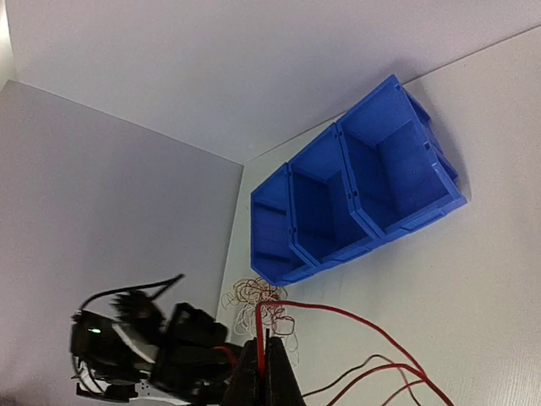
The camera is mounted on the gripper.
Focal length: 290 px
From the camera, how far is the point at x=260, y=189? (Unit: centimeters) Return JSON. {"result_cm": 72.4}
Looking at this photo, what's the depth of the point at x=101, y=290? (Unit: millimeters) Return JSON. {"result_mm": 770}
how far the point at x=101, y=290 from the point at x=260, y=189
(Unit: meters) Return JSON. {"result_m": 0.577}
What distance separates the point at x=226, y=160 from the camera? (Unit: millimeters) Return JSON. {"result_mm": 1104}
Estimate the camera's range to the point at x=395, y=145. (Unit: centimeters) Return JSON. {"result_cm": 53.6}
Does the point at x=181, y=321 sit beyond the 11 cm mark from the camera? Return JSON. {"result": true}
